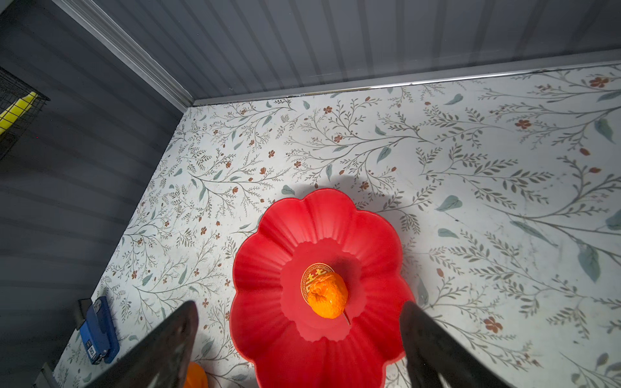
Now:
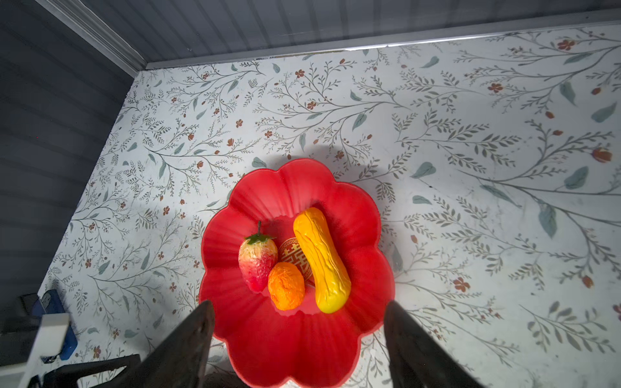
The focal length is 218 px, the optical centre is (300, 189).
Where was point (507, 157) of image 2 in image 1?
[539, 193]
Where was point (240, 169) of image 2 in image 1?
[270, 195]
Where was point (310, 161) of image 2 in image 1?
[333, 191]
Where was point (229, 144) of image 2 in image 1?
[262, 172]
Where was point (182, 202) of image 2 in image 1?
[218, 223]
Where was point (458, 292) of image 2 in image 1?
[489, 333]
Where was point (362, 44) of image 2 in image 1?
[386, 83]
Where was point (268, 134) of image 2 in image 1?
[297, 164]
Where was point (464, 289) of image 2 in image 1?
[496, 330]
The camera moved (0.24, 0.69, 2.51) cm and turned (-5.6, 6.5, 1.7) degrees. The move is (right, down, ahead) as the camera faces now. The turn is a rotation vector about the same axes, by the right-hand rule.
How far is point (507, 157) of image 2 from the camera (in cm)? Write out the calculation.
Match in image 1: (539, 193)
Lens distortion: small
Corrected for the turn = (539, 193) rotated by (5.6, -6.5, -1.7) degrees = (491, 166)
Shift in x = 491 - 507 = -16 px
Pixels from centre = 491 - 300 = 191 px
Depth = (focal length * move right - pixels from centre * move ahead) / shift = (218 * 0.24 - 191 * 2.51) / (-16) = (52.32 - 479.41) / (-16) = -427.09 / (-16) = 26.7 cm
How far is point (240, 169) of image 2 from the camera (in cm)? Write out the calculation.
Match in image 1: (270, 195)
Lens distortion: small
Corrected for the turn = (270, 195) rotated by (5.6, -6.5, -1.7) degrees = (244, 175)
Shift in y = 175 - 169 = 6 px, too small to triangulate
Depth by eye ~ 39.2 cm
